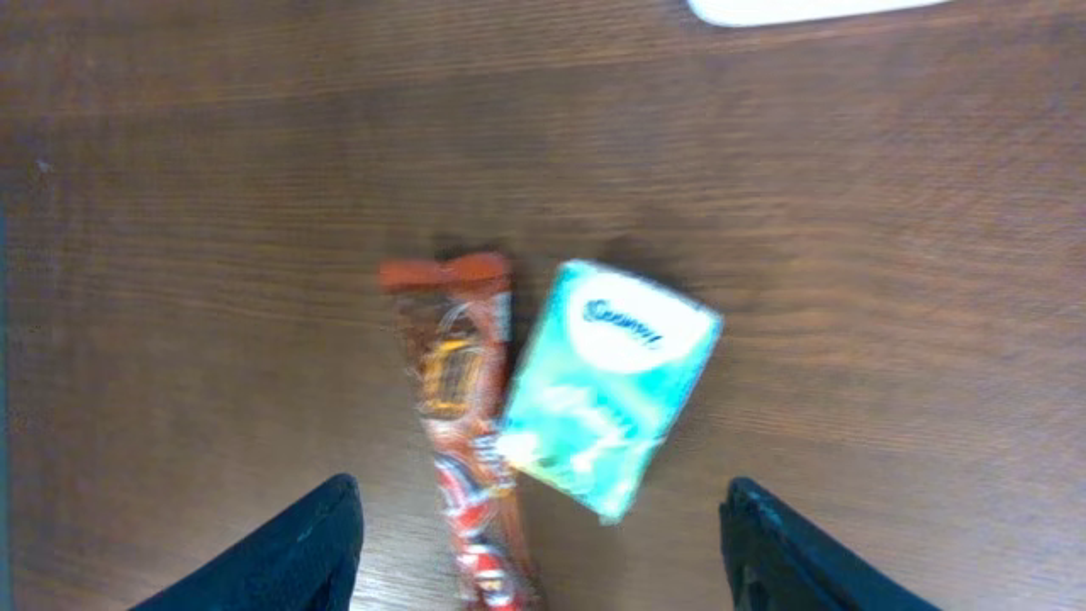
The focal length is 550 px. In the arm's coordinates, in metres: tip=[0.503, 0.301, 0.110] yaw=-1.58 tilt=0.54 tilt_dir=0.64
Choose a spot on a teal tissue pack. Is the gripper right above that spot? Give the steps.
Teal tissue pack: at (623, 336)
Going straight down, the gripper lands at: (631, 411)
Gap right in the picture ≈ -0.003 m
Gap up in the picture ≈ 0.024 m
Picture right, in the arm's axes = (cos(yaw), sin(yaw)) = (cos(-1.58), sin(-1.58)) = (-0.009, -1.000)
Picture up, in the arm's axes = (-sin(yaw), cos(yaw)) = (1.000, -0.009)
Move = gap right × picture right + gap up × picture up = -0.003 × (-0.009, -1.000) + 0.024 × (1.000, -0.009) = (0.024, 0.003) m
Target = tip + move = (0.503, 0.301) + (0.024, 0.003) = (0.527, 0.304) m
Distance to move = √(0.024² + 0.003²) = 0.024 m
Lined up (within 0.02 m)? 0.024 ≥ 0.02, so no
